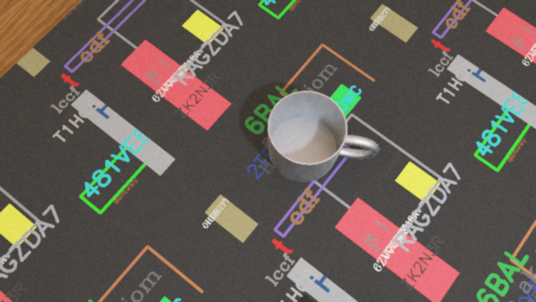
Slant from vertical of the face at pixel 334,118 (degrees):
2
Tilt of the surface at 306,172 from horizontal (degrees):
88
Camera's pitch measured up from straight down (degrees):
20
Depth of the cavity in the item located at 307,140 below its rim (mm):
58
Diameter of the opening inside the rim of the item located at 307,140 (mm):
74
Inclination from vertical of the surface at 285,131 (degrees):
90
